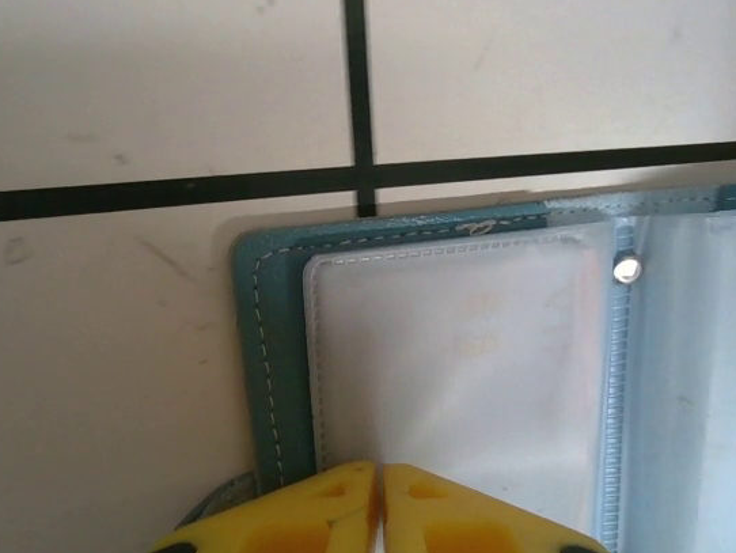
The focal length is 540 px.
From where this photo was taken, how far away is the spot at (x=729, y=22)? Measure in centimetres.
11.2
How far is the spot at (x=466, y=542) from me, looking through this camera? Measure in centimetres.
7.0
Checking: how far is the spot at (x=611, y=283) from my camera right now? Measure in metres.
0.107
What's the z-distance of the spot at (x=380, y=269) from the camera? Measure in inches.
3.5
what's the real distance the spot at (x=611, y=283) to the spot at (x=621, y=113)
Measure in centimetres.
3.4
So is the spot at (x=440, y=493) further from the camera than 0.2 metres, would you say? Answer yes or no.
No.
